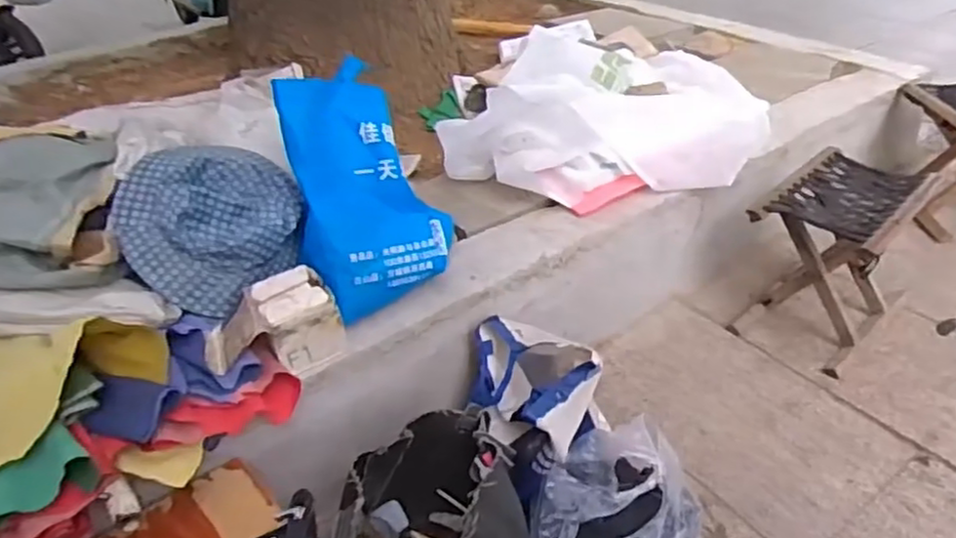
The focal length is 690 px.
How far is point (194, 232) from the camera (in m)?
1.099
